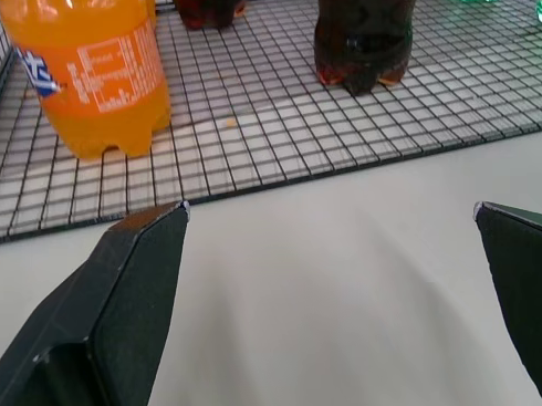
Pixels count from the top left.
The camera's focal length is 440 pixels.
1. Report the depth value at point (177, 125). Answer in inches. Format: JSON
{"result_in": 10.2}
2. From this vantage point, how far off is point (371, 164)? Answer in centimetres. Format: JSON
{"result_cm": 22.5}
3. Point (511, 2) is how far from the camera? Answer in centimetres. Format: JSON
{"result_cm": 39.2}
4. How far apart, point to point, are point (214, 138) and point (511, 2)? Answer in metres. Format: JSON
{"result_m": 0.334}
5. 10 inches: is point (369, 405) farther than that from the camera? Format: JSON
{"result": false}
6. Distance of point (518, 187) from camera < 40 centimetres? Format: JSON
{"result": true}
